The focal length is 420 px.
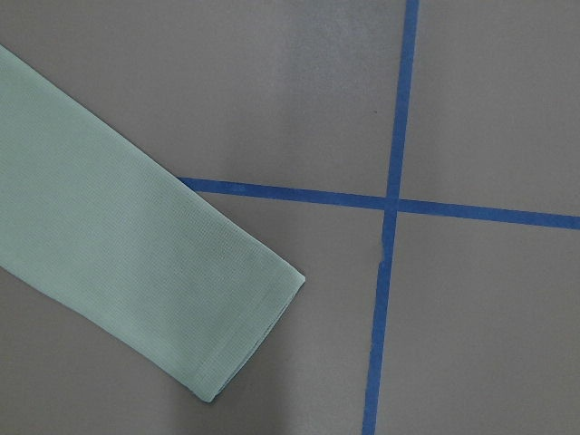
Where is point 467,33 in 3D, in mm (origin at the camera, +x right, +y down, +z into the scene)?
(139, -144, 331)

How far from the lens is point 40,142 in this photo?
34.3 cm

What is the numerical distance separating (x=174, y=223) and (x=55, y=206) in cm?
9.9

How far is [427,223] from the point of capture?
32.7cm

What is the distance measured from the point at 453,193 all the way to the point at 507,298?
3.57 inches

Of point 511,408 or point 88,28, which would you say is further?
point 88,28

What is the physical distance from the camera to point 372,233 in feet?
1.08

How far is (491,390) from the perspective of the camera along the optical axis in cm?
32.1

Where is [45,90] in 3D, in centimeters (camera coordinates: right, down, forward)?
(-20.2, -10.4, 34.4)

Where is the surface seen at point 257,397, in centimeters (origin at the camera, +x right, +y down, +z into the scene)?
(-2.6, 14.2, 32.8)

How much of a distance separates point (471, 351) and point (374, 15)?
274 mm

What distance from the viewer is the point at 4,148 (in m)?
0.34

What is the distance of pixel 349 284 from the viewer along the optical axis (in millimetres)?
328

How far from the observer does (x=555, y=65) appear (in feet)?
1.07

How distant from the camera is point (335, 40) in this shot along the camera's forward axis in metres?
0.34

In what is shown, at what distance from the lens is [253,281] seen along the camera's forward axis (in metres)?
0.33

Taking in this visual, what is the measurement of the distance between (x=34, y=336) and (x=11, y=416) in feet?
0.22

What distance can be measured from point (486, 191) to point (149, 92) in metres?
0.28

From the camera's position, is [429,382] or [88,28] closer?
[429,382]

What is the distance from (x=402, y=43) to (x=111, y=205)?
0.877 feet
